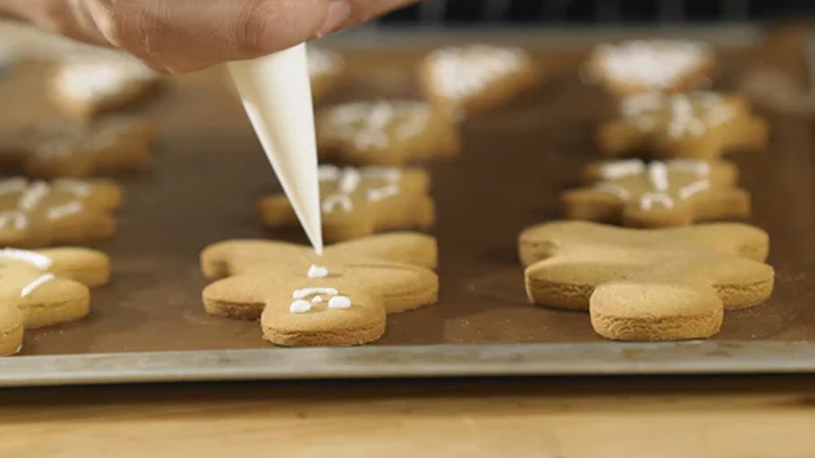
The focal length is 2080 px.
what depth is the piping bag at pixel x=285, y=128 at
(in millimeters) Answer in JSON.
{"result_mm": 655}

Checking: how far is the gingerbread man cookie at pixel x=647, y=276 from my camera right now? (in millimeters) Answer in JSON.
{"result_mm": 635}

